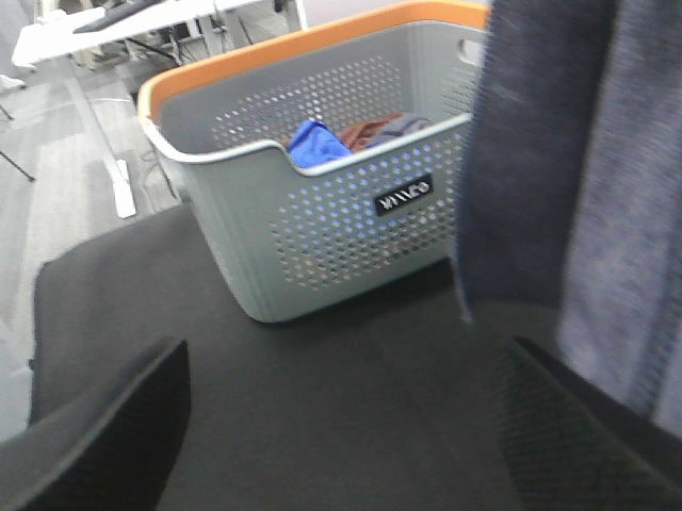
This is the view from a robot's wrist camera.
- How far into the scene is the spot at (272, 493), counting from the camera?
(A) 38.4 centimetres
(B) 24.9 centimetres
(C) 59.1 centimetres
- A
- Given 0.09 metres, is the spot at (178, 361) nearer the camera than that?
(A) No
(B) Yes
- A
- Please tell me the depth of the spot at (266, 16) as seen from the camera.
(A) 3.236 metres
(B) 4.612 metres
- B
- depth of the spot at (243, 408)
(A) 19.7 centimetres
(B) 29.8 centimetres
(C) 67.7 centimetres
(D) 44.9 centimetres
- D
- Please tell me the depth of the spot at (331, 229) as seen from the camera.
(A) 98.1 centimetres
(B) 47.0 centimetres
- B
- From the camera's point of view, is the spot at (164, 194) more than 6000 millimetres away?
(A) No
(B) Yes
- A
